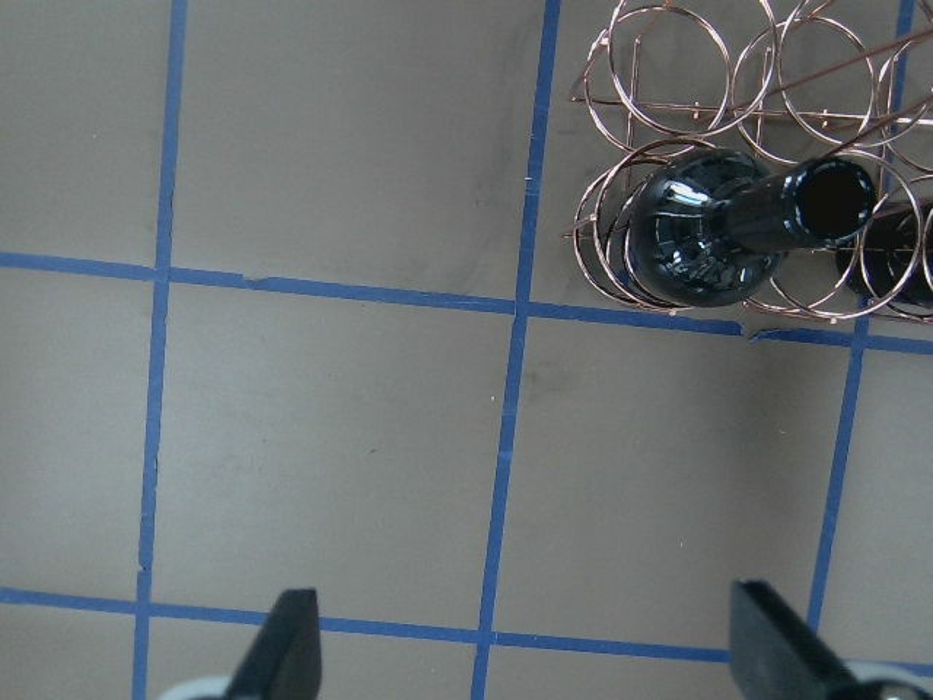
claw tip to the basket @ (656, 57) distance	0.40m
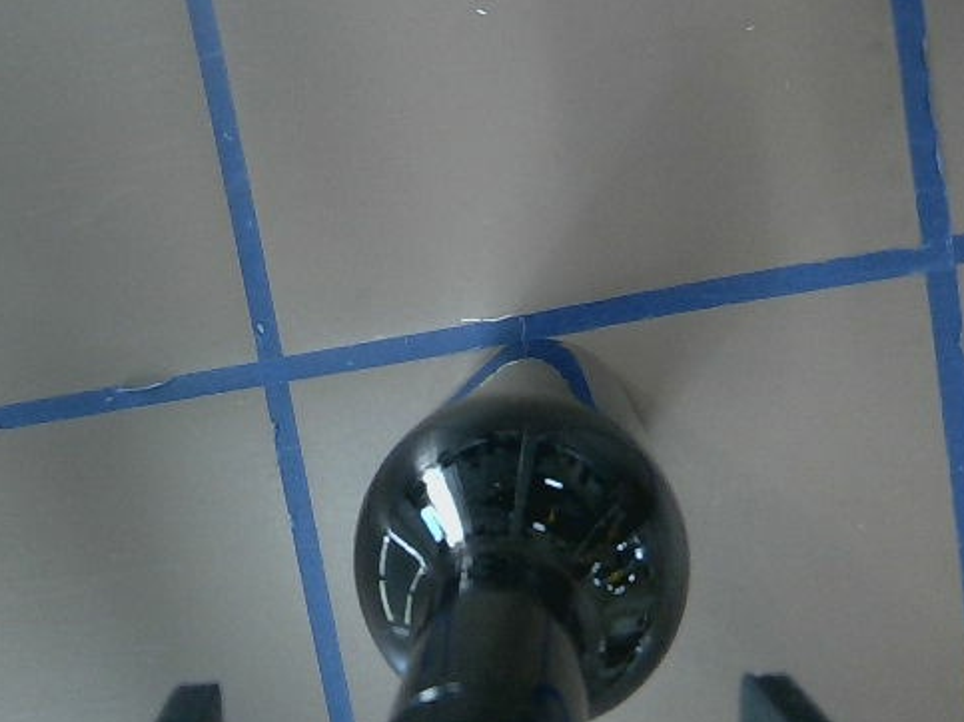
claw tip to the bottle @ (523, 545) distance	0.03m
